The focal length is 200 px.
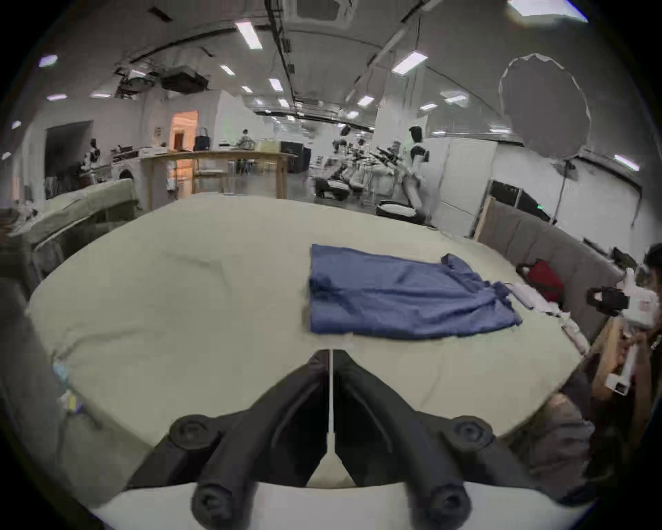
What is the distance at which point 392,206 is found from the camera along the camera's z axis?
2.55m

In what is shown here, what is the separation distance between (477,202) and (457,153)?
0.99 m

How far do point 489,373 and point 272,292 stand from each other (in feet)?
1.38

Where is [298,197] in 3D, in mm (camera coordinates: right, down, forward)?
(-647, -1345, 3666)

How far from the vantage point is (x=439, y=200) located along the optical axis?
307.1 cm

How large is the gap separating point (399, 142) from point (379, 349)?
245.81 inches

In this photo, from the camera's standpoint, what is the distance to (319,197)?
379.2 cm

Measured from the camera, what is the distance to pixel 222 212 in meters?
0.73

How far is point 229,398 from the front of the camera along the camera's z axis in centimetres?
16.5

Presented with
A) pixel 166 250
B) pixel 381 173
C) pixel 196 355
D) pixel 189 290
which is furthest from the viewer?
pixel 381 173

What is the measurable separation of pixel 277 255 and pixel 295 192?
156.00 inches

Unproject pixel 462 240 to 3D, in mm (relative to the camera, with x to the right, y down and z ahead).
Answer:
(866, -165, 1102)

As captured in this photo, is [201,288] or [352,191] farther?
[352,191]

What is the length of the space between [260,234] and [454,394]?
60.9 cm

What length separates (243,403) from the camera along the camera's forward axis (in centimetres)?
16.4

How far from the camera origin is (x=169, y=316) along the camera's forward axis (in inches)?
9.19

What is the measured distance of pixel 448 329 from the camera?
312mm

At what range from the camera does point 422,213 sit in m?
2.53

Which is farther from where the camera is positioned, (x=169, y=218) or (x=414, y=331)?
(x=169, y=218)

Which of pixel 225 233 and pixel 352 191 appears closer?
pixel 225 233

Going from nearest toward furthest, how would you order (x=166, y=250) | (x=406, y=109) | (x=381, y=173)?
(x=166, y=250)
(x=381, y=173)
(x=406, y=109)

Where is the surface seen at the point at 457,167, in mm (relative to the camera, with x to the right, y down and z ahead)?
(2123, -1660, 2589)

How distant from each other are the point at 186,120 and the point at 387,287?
26.537 ft
